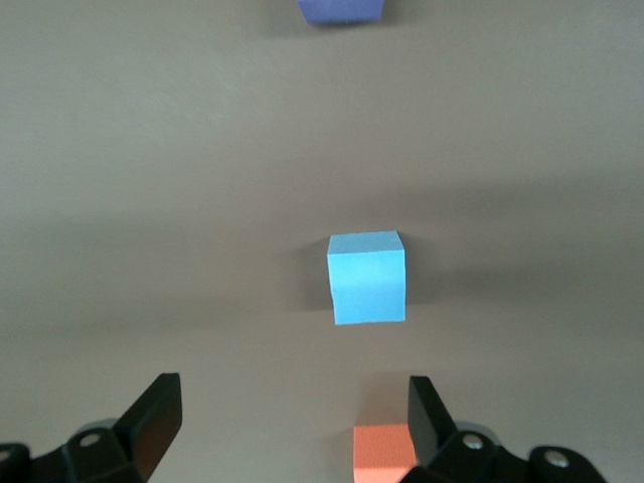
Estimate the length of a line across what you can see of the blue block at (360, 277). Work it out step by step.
Real span ≈ 5.7 cm
Edge pixels: (330, 279), (404, 275)
Span in pixels = sqrt((404 - 330)^2 + (279 - 275)^2) = 74 px
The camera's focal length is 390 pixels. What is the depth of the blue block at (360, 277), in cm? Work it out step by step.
Distance = focal length * real span / span in pixels = 390 * 5.7 / 74 = 30.0 cm
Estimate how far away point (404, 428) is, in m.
0.412
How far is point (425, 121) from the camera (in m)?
0.325
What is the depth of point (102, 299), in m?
0.392
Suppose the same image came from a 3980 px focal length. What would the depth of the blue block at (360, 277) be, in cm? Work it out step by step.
Distance = focal length * real span / span in pixels = 3980 * 5.7 / 74 = 306.6 cm
